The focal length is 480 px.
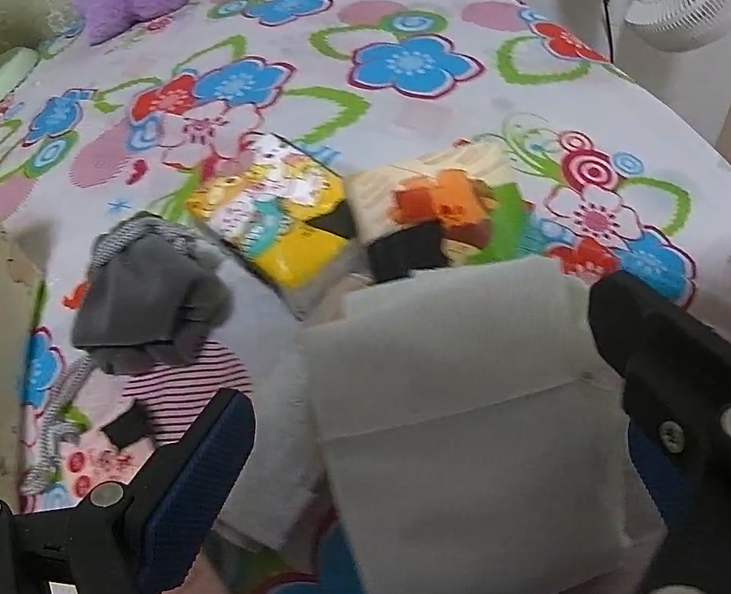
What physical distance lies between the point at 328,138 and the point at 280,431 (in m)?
0.157

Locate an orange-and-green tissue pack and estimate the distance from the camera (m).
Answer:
(442, 212), 0.145 m

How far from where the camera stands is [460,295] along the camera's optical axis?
11.4 centimetres

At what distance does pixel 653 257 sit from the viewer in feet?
0.554

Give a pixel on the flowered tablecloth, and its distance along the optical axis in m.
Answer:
(418, 71), 0.268 m

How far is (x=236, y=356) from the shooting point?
17.2 centimetres

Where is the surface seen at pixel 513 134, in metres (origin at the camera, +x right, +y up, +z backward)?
(0.073, 0.081, -0.223)

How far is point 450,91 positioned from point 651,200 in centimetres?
12.7

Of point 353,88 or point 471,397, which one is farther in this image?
point 353,88

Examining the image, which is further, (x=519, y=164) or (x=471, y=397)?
(x=519, y=164)

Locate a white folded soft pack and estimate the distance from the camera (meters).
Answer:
[465, 442], 0.105 meters

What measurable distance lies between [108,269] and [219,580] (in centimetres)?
11.0

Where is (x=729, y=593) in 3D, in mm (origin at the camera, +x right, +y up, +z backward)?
(32, -29, -29)

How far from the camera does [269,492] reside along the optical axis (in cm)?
12.4

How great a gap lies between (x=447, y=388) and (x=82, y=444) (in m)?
0.138

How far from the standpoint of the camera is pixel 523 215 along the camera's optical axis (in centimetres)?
14.3

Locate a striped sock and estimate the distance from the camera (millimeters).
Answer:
[182,387], 166 millimeters

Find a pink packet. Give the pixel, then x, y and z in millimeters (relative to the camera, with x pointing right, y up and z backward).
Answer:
[104, 466], at (-93, -60, -145)

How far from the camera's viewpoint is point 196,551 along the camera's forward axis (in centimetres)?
8.3

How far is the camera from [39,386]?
17.5 cm

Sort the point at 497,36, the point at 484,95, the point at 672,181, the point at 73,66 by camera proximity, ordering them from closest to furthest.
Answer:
the point at 672,181, the point at 484,95, the point at 497,36, the point at 73,66

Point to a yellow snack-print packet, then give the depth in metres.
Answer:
(277,212), 0.174 metres

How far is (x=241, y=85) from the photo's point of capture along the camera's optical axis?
28.7 cm
